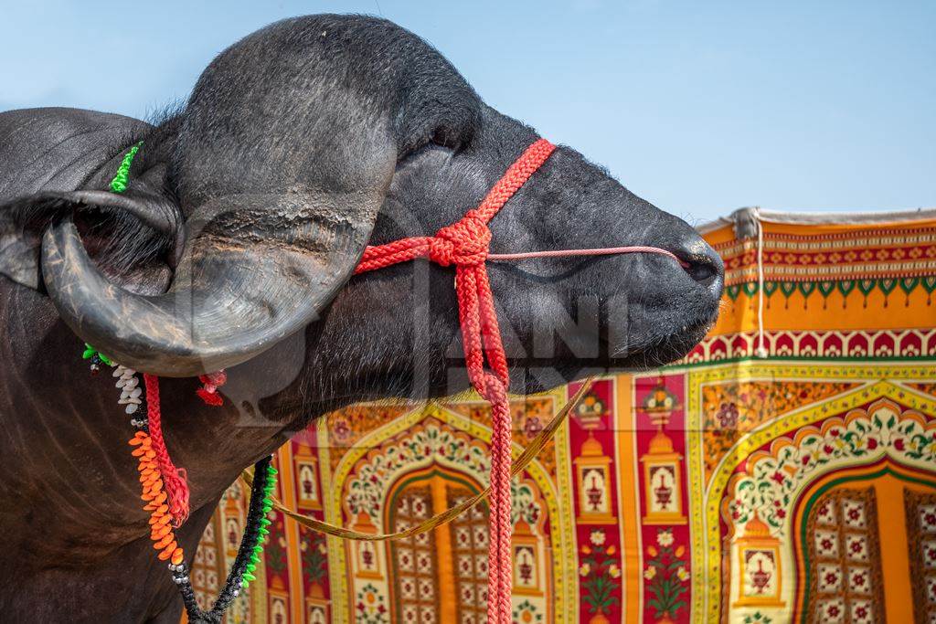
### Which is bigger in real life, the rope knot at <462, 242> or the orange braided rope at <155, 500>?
The orange braided rope wins.

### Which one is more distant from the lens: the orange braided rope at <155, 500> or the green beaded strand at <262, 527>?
It would be the green beaded strand.

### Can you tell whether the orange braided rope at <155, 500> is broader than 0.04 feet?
yes

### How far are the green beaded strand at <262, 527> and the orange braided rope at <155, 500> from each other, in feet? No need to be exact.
Roughly 1 foot in a straight line.

